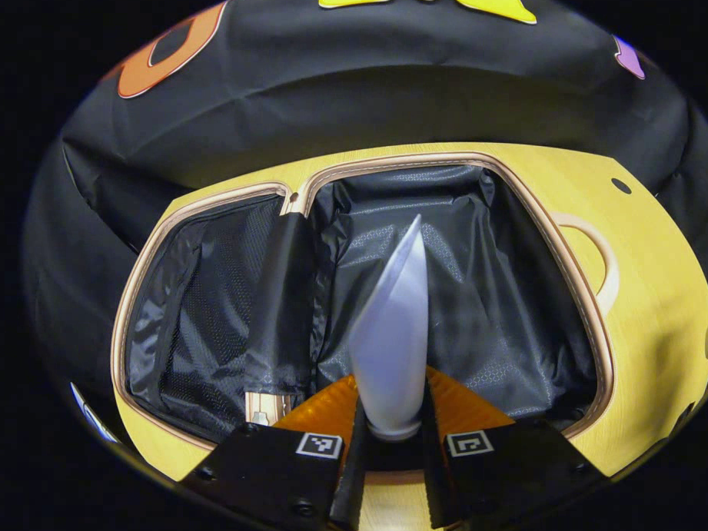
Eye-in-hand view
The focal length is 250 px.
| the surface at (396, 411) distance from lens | 9.0 cm. |
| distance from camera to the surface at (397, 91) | 27.2 cm. |
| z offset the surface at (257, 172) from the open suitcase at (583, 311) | 29.5 cm. |
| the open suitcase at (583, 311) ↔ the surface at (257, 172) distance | 50.4 cm. |
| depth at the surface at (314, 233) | 21.8 cm. |
